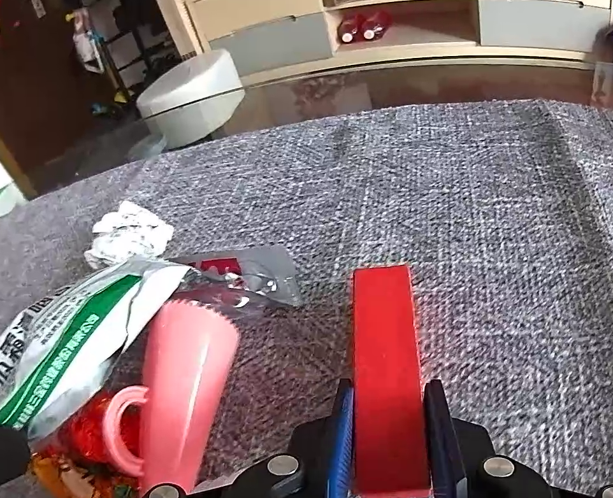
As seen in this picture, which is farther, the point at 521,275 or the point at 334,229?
the point at 334,229

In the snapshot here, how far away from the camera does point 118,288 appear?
132mm

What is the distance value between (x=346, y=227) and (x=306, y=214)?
2.6 centimetres

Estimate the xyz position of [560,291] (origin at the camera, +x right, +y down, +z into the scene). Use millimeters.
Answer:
(97, 15, 128)

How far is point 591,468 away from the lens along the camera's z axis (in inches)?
3.23

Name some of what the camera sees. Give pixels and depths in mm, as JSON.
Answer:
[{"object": "grey cloth", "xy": [610, 293], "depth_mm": 117}, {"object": "pink cup", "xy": [183, 388], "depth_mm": 118}, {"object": "red-orange crinkled wrapper", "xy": [88, 465], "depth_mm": 102}, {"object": "red rectangular box", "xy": [387, 369], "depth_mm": 110}, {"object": "silver blister sheet", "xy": [247, 277], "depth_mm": 160}]

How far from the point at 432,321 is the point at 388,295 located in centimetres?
2.3

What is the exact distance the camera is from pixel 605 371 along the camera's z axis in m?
0.100

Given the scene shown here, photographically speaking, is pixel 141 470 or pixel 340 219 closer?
pixel 141 470

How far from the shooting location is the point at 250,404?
0.139 meters

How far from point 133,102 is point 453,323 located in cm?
216.3

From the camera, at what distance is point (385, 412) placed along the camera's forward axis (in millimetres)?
101

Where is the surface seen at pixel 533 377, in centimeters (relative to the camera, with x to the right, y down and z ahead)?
(7.5, 4.2, 11.0)

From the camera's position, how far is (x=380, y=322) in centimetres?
12.3

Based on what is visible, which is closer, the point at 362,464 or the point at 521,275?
the point at 362,464

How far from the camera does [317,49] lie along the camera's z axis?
1.288m

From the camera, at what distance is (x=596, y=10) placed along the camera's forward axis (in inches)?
32.96

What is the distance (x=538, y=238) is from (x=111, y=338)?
0.171 meters
